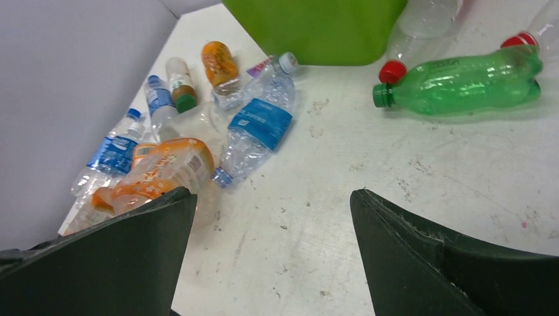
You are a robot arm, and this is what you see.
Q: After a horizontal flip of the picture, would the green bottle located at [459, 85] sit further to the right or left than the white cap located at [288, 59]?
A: Left
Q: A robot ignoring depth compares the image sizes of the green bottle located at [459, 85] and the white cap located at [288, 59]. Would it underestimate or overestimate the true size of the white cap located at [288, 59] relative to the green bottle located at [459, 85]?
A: Underestimate
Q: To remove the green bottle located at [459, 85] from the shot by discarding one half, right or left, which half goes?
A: Right
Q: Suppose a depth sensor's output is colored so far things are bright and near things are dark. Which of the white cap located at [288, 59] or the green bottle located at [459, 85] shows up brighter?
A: The white cap
